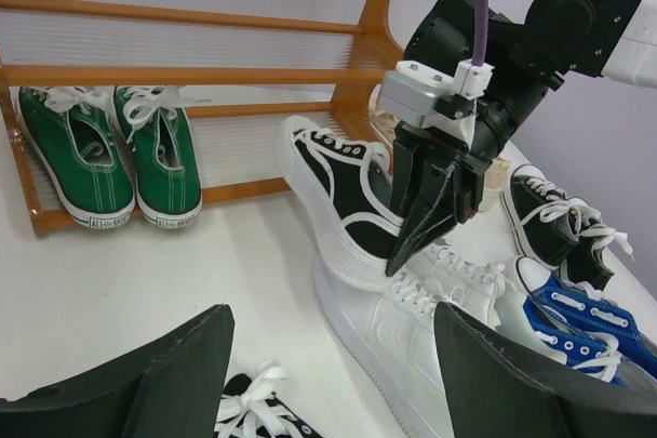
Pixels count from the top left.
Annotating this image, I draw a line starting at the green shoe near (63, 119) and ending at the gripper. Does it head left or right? right
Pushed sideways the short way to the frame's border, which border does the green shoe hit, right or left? left
